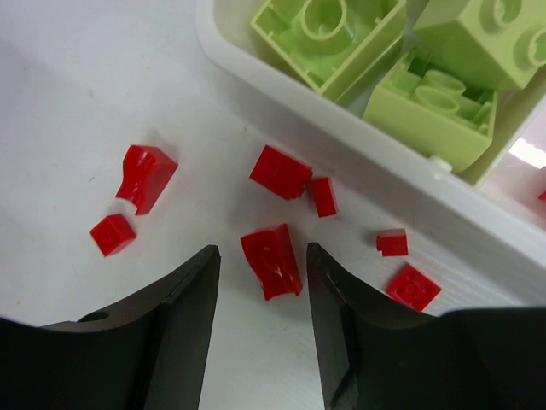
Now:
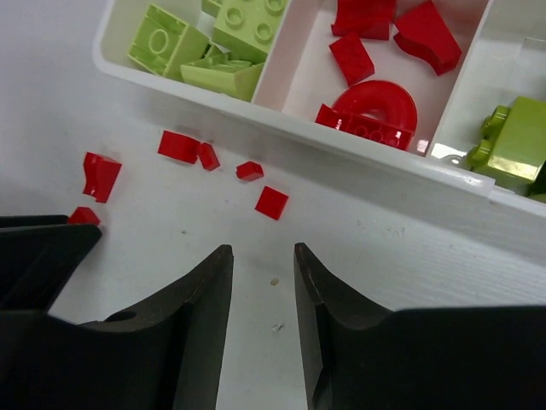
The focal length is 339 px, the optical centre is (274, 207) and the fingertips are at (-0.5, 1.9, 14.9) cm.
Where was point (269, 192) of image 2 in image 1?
[410, 273]
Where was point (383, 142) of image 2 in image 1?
out of view
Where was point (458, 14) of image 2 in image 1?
out of view
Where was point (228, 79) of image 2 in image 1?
[469, 142]
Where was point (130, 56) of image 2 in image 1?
[259, 29]
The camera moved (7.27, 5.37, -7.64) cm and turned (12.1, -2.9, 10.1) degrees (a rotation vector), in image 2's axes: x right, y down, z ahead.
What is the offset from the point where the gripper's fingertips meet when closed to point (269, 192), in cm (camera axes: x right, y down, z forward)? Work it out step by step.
Same point in image 1: (410, 273)
Lens distortion: small
With the camera's turn undone = (410, 273) rotated by (-12.1, 2.9, -10.1) degrees = (456, 324)
Shift in x = 456 - 269 = 187 px
Pixels from centre = 456 - 274 = 182 px
Depth = (focal length * move right - pixels from centre * move ahead) / shift = (339 * 7.27 - 182 * (-7.64)) / 187 = (2464.53 - (-1390.48)) / 187 = 3855.01 / 187 = 20.6 cm
Right of the camera = (x - centre x) * depth / focal length = (269 - 274) * 20.6 / 339 = -0.3 cm
Down from the camera = (y - centre y) * depth / focal length = (192 - 207) * 20.6 / 339 = -0.9 cm
Offset = (right, down, depth) - fingertips = (-0.3, -0.9, 20.6) - (-0.5, 1.9, 14.9) = (0.2, -2.8, 5.7) cm
Between the fingers? no
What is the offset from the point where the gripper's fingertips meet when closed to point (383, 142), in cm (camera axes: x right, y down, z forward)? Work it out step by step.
Same point in image 1: out of view, so can't triangulate
Depth ≈ 16.4 cm
Right of the camera = (x - centre x) * depth / focal length = (383 - 274) * 16.4 / 339 = 5.3 cm
Down from the camera = (y - centre y) * depth / focal length = (142 - 207) * 16.4 / 339 = -3.1 cm
Offset = (right, down, depth) - fingertips = (5.3, -3.1, 16.4) - (-0.5, 1.9, 14.9) = (5.8, -5.0, 1.5) cm
Between the fingers? no
